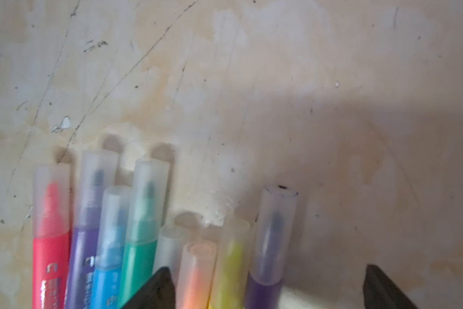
Question: Relative to where the hand is now, is the pale translucent tubular pen cap near (x=50, y=199) left or right?
Answer: Left

Question: Relative to where the hand is now, is the pink pen near (x=50, y=225) left or right?
Answer: Left

Question: Relative to where the hand is now, is the yellow pen near (x=237, y=233) left or right?
Answer: Left

Question: Say the depth of the pink pen near (x=50, y=225).
Answer: 138mm

